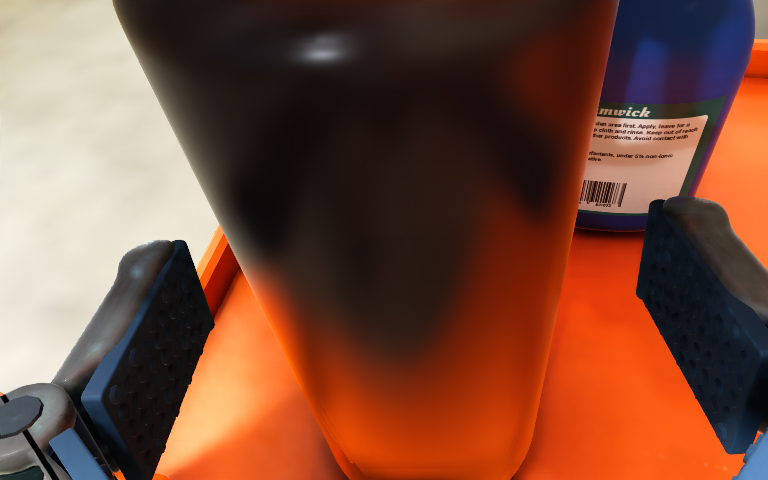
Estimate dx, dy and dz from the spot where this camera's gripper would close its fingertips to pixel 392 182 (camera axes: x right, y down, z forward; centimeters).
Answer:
(-0.6, -1.4, -4.1)

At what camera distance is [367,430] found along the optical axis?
17.9cm

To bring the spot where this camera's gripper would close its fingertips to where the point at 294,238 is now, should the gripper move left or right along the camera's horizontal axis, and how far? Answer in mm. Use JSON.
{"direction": "left", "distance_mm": 23}

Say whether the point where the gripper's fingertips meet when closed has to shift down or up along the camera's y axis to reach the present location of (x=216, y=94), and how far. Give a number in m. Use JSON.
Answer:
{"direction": "up", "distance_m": 0.026}

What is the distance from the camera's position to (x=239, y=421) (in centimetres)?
27.8

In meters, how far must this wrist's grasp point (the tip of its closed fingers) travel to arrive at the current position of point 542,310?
0.038

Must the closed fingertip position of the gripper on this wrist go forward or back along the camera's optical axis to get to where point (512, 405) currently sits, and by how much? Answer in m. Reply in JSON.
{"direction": "forward", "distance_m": 0.046}

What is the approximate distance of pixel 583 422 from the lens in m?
0.261

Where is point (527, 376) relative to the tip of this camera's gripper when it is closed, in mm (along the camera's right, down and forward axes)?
(34, 34, 39)

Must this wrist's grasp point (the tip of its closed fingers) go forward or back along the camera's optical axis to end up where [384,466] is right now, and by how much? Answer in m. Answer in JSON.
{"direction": "forward", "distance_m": 0.065}

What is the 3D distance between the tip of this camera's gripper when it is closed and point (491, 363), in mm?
35

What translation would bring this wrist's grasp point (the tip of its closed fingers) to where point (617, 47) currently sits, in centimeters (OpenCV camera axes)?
(8.3, -7.9, 10.2)

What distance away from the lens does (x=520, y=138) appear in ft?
0.317

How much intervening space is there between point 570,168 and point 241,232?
0.064 metres

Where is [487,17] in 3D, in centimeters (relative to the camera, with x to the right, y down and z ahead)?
(1.3, -2.9, 7.9)

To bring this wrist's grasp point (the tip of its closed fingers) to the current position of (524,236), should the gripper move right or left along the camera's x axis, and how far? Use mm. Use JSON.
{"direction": "right", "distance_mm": 20}

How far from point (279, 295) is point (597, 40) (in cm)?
8.0

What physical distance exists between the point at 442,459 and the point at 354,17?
0.151m

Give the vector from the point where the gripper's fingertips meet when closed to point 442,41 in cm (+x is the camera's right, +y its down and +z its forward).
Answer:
(0.0, -3.1, -5.7)

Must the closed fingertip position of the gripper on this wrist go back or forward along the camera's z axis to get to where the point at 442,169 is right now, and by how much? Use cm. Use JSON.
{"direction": "back", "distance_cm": 4.1}
